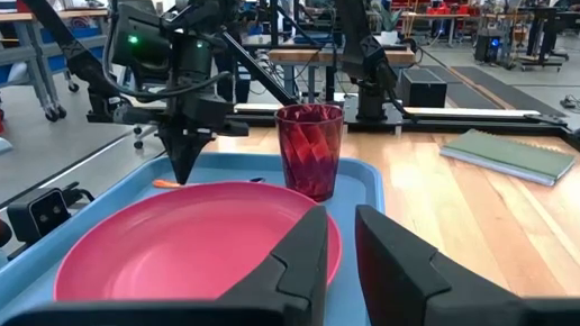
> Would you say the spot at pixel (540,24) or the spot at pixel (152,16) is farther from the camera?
The spot at pixel (540,24) is more distant.
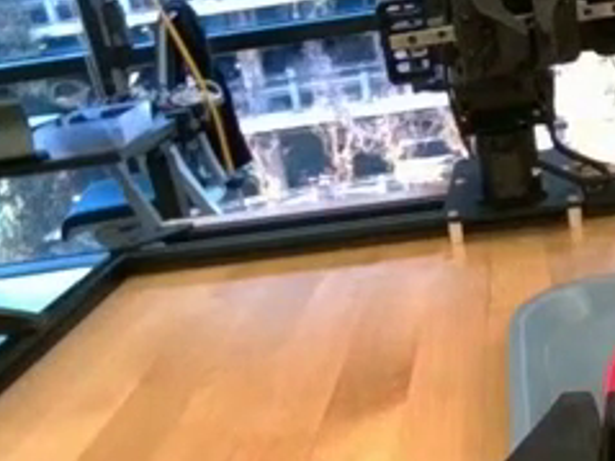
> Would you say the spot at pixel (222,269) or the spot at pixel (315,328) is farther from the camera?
The spot at pixel (222,269) is more distant.
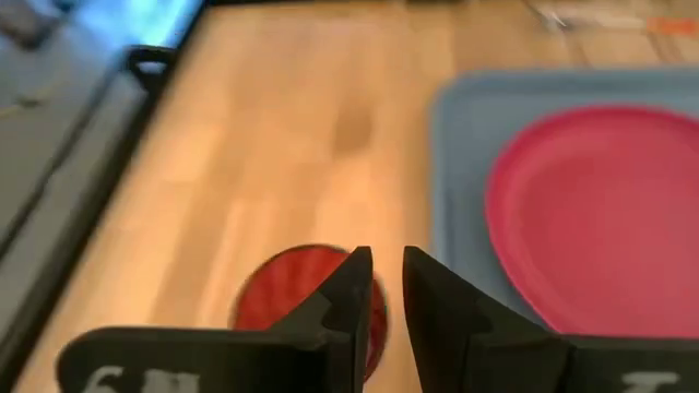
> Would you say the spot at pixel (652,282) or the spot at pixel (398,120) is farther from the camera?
The spot at pixel (398,120) is more distant.
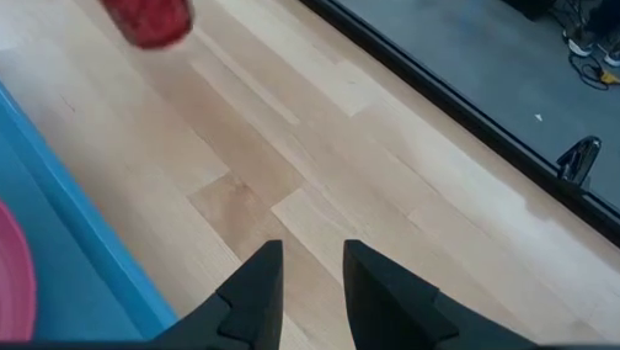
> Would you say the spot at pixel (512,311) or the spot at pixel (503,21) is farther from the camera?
The spot at pixel (503,21) is more distant.
